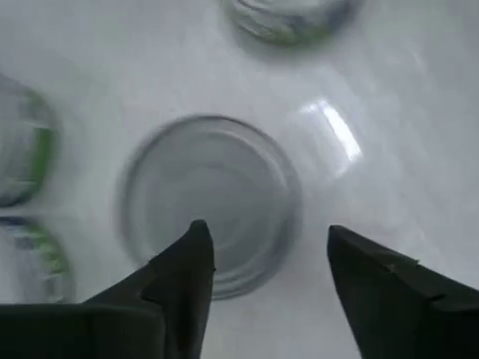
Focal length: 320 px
left/right shift for the silver-lidded tin at (x=210, y=203) (cm; count right as positive) = -2.6
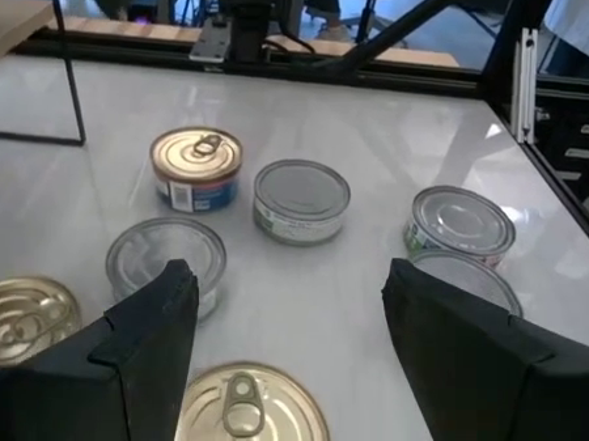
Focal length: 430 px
left/right shift for the table tins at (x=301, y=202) (cm; positive means right) = 3.3
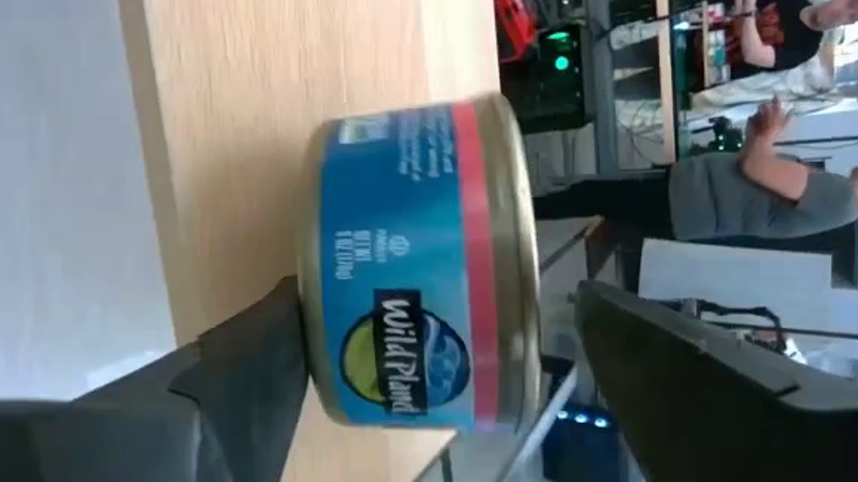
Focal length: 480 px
left/right shift for the blue tin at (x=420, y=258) (cm; positive means right) = -0.9
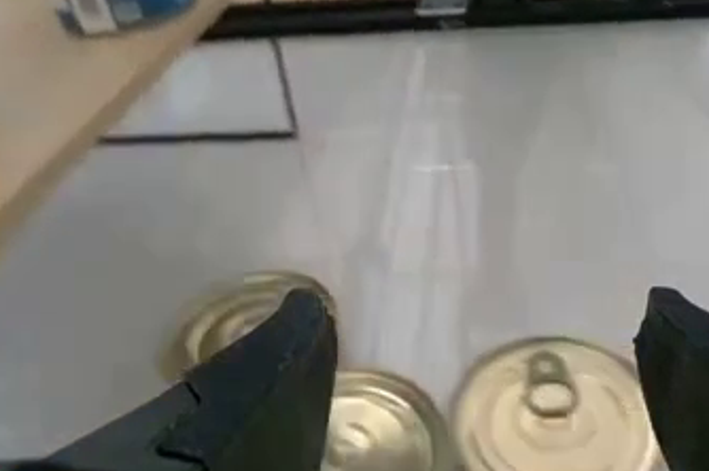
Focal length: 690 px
left/right shift for the gold-lidded tins at (x=552, y=425) (cm; count right as positive) = 4.2
